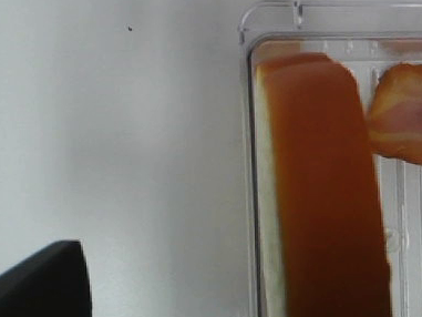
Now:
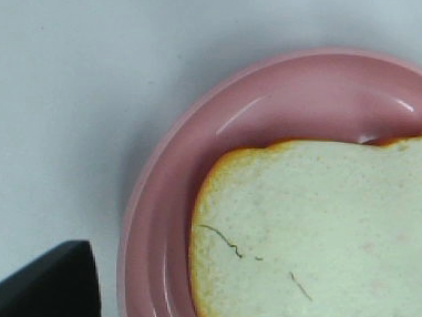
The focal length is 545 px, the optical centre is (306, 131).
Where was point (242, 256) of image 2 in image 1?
out of view
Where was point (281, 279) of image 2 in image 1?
out of view
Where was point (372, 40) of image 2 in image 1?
out of view
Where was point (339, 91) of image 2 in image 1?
out of view
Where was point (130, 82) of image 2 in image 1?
out of view
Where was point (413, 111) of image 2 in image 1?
out of view
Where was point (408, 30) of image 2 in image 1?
out of view
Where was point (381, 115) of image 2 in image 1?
out of view
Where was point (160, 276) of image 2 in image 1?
out of view
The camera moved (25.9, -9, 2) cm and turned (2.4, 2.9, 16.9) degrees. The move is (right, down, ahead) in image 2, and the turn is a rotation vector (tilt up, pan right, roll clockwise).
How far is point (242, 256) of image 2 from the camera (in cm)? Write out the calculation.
Same point in image 1: out of view, so can't triangulate
Depth ≈ 25.6 cm
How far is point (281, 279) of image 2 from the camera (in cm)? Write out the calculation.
Same point in image 1: out of view, so can't triangulate
Depth ≈ 26.0 cm
